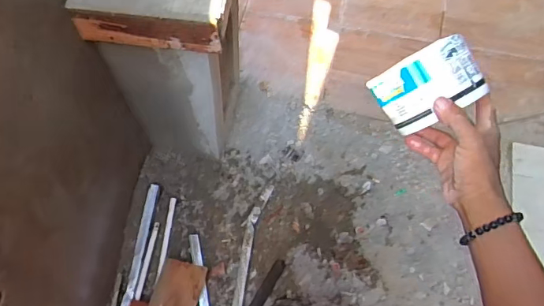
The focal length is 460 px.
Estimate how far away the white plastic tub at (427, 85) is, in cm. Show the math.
Edge pixels: (383, 111), (475, 60)
Actual span ≈ 11.7 cm
Span in the image = sqrt((475 - 383)^2 + (111 - 60)^2) = 105 px
Depth = focal length * actual span / span in the image = 460 * 11.7 / 105 = 51.3 cm
